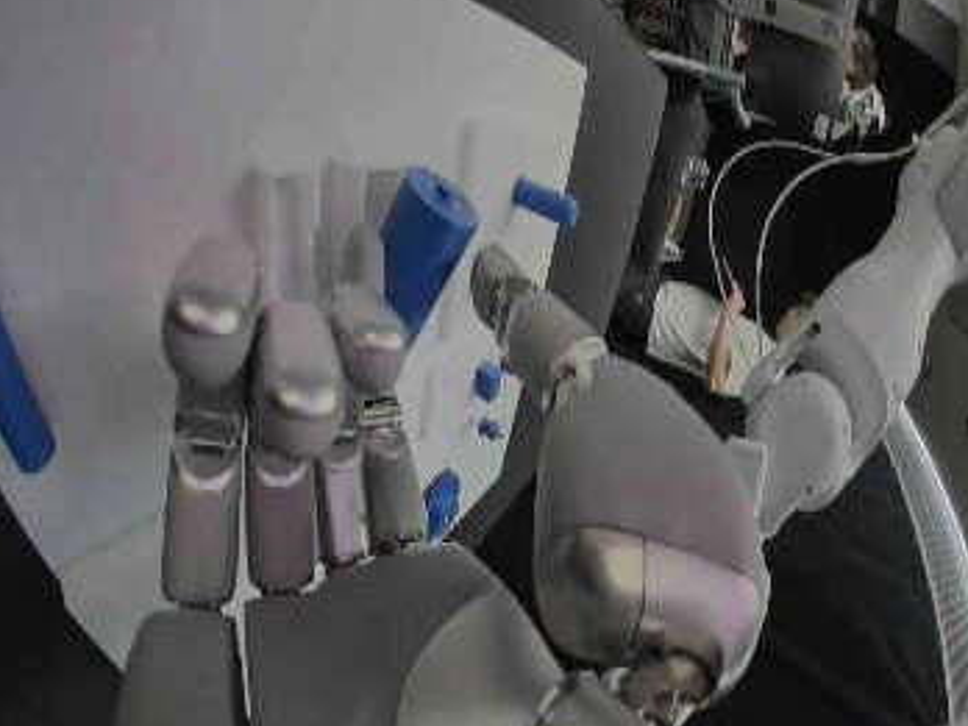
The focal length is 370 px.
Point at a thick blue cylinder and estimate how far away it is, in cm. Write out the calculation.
Pixel: (429, 237)
Edges: (379, 231), (453, 268)
Apparent size = √((453 - 379)² + (268 - 231)²) = 83 px
Physical size ≈ 3.2 cm
Distance from the camera = focal length × physical size / apparent size = 370 × 3.2 / 83 = 14.3 cm
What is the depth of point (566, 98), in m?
0.254
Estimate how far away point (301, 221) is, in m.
0.131
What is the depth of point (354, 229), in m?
0.148
